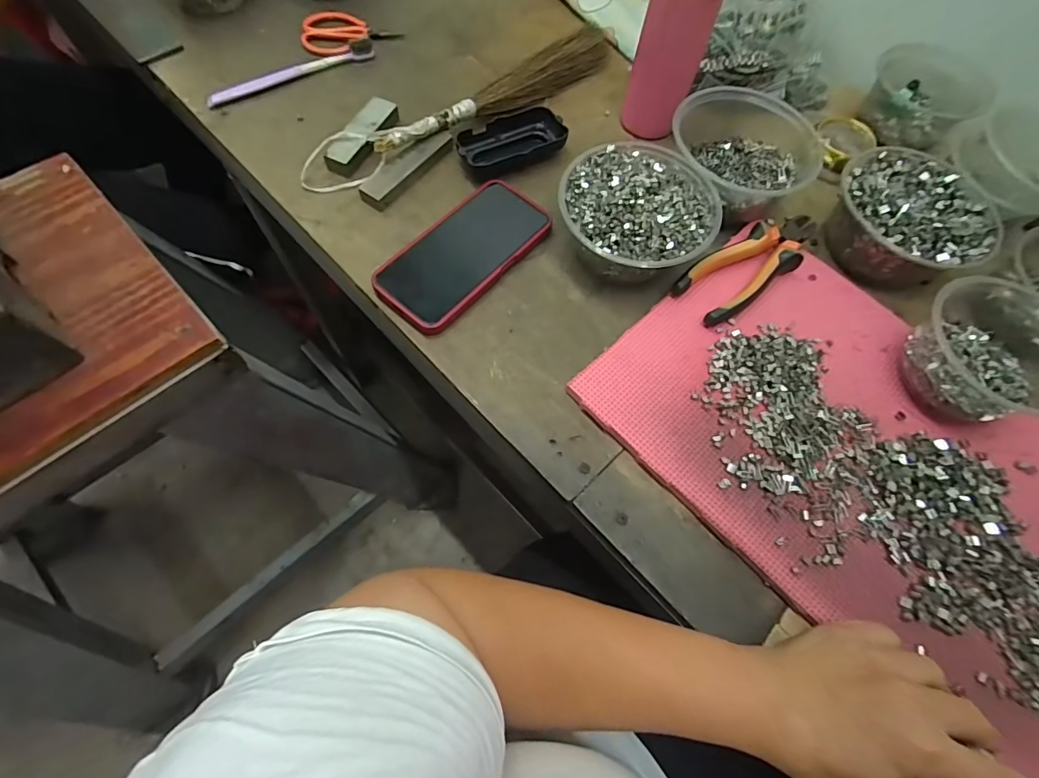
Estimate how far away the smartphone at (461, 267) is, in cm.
43.4
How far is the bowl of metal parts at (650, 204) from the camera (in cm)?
42.2
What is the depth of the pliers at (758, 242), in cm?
42.5
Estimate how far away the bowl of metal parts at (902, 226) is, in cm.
44.7
